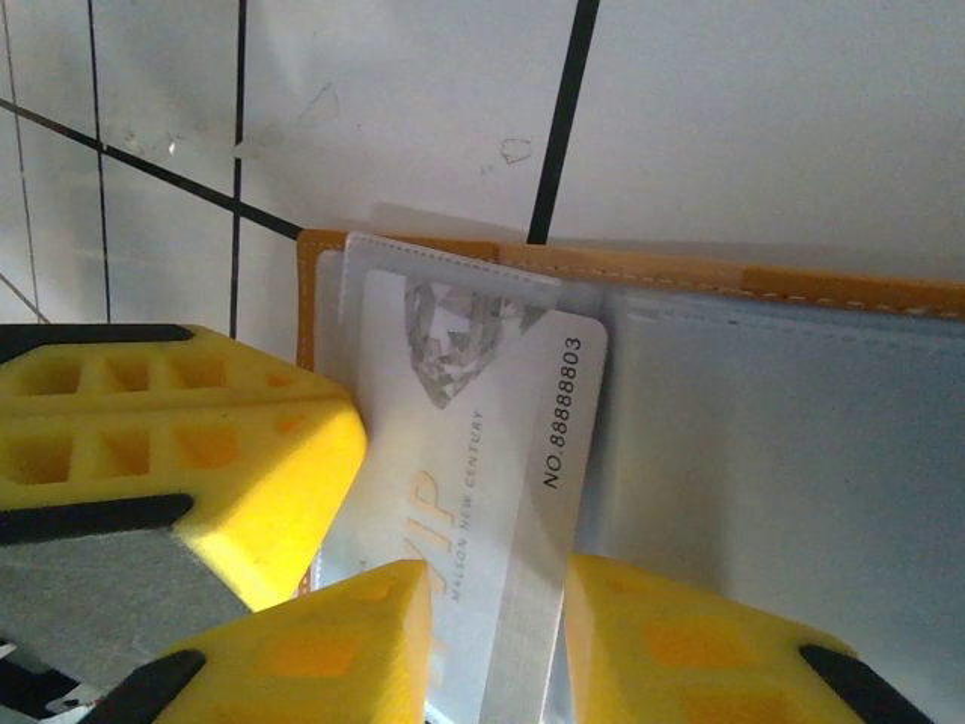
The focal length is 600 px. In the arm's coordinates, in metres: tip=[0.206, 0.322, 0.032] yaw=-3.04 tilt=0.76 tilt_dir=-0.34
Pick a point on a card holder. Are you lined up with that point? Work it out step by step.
Card holder: pixel (778, 463)
Spot straight below the gripper: (537, 561)
Offset right in the picture ≈ 0.036 m
Offset up in the picture ≈ 0.024 m
Picture right, in the arm's axes = (cos(yaw), sin(yaw)) = (cos(-3.04), sin(-3.04)) = (-0.995, -0.101)
Picture up, in the arm's axes = (-sin(yaw), cos(yaw)) = (0.101, -0.995)
Move = offset right · picture right + offset up · picture up = 0.036 · (-0.995, -0.101) + 0.024 · (0.101, -0.995) = (-0.033, -0.028) m
New position = tip + move = (0.206, 0.322) + (-0.033, -0.028) = (0.173, 0.294) m
Distance to move = √((-0.033)² + (-0.028)²) = 0.043 m
Lined up (within 0.02 m)? 0.043 ≥ 0.02, so no
